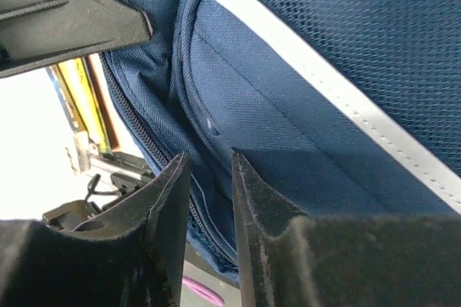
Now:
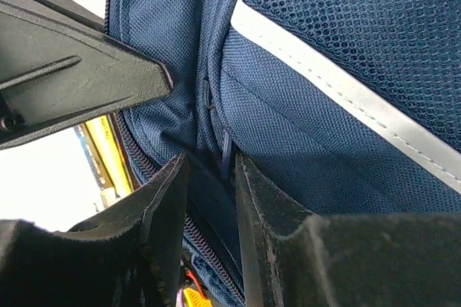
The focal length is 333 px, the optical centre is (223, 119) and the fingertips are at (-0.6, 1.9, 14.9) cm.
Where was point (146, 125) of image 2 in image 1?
[124, 68]
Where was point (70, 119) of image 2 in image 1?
[55, 57]
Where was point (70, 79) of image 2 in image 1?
[57, 20]
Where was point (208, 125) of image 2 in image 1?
[181, 78]
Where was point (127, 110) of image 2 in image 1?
[108, 52]
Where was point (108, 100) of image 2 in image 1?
[92, 41]
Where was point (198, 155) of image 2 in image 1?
[169, 103]
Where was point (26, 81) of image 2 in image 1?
[13, 17]
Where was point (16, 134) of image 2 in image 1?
[3, 67]
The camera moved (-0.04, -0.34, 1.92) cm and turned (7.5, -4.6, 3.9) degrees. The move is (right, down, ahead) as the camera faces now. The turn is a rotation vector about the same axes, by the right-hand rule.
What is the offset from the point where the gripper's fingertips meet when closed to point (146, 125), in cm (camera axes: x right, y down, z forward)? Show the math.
Match in image 1: (124, 68)
Lens distortion: small
Without the rotation = (124, 68) rotated by (-7.5, 4.6, -3.9) degrees = (152, 118)
Disparity in y = 118 - 125 = -7 px, too small to triangulate
Depth by eye: about 13.6 cm
Right of the camera = (x - centre x) * depth / focal length = (146 - 223) * 13.6 / 333 = -3.1 cm
Down from the camera = (y - centre y) * depth / focal length = (125 - 119) * 13.6 / 333 = 0.2 cm
Offset = (right, down, depth) - fingertips = (-3.1, 0.2, 13.6) - (-0.6, 1.9, 14.9) = (-2.5, -1.7, -1.3) cm
Would the fingertips close on that exact spot? no
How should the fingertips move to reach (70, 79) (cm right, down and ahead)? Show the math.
Match in image 1: (57, 20)
Lens distortion: small
Without the rotation = (57, 20) rotated by (-7.5, 4.6, -3.9) degrees = (89, 78)
Disparity in x = 89 - 70 = 19 px
Pixels from centre = 89 - 223 = -134 px
Depth = (focal length * move right - pixels from centre * move ahead) / disparity = (333 * (-0.04) - (-134) * 1.92) / 19 = (-13.32 - (-257.28)) / 19 = 243.96 / 19 = 12.8 cm
Right of the camera = (x - centre x) * depth / focal length = (70 - 223) * 12.8 / 333 = -5.9 cm
Down from the camera = (y - centre y) * depth / focal length = (79 - 119) * 12.8 / 333 = -1.5 cm
Offset = (right, down, depth) - fingertips = (-5.9, -1.5, 12.8) - (-0.6, 1.9, 14.9) = (-5.3, -3.4, -2.1) cm
Would the fingertips close on that exact spot? no
